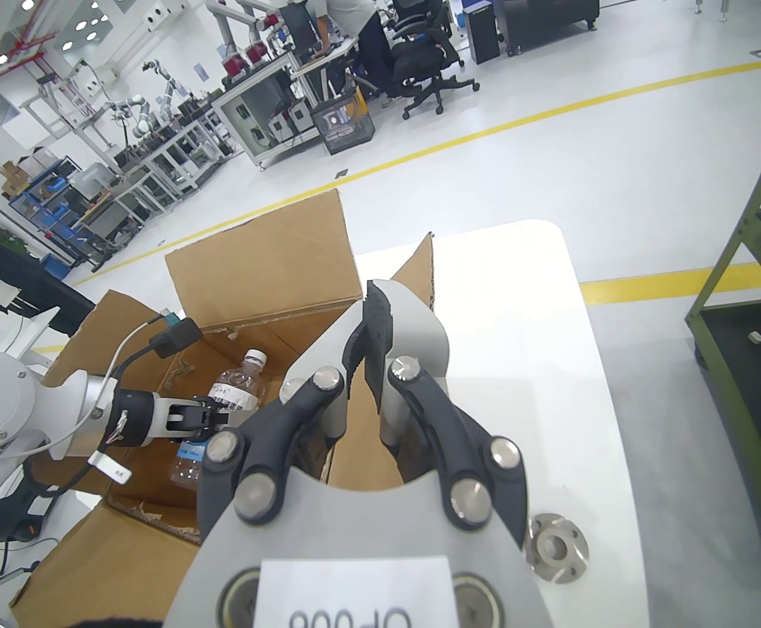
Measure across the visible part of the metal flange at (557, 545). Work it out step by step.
Physical size: about 5.5 cm
Edges: (548, 581), (565, 519)
Size in the image = sqrt((565 - 548)^2 + (581 - 519)^2) = 64 px
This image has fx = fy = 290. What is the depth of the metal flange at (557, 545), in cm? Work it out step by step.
Distance from the camera = focal length * physical size / size in the image = 290 * 5.5 / 64 = 24.9 cm
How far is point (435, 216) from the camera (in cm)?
158.3
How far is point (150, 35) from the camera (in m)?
4.294
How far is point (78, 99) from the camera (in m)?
3.873
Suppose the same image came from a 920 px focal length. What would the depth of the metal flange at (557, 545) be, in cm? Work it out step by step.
Distance from the camera = focal length * physical size / size in the image = 920 * 5.5 / 64 = 79.1 cm
